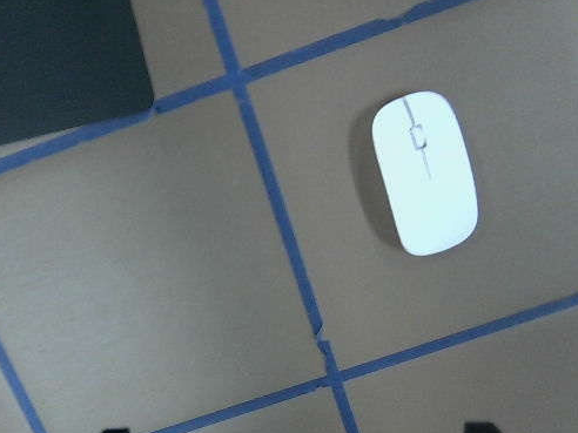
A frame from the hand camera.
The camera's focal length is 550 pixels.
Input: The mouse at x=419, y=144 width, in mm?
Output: Approximately 59 millimeters.
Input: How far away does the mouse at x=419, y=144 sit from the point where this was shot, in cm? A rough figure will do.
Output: 36 centimeters or so.
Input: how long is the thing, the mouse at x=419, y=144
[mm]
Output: About 113 millimeters, I think.
